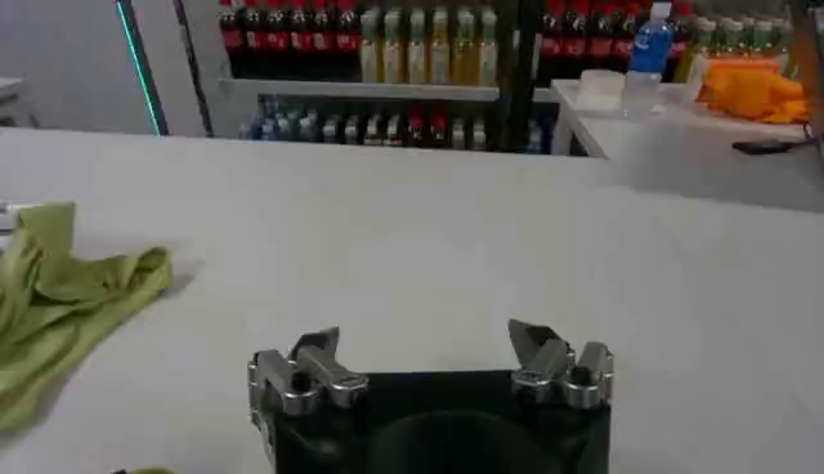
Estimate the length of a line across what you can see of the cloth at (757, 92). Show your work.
Real size ≈ 10.3 cm
Opposite edges: (756, 119), (758, 69)
Size in pixels = √((758 - 756)² + (119 - 69)²) = 50 px
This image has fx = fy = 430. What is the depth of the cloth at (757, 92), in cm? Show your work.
Distance = focal length × real size / size in pixels = 430 × 10.3 / 50 = 88.6 cm
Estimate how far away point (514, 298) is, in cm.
38.2
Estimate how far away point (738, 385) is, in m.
0.304
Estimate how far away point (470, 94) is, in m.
1.303
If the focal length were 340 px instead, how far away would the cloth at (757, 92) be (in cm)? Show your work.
Distance = focal length × real size / size in pixels = 340 × 10.3 / 50 = 70.0 cm
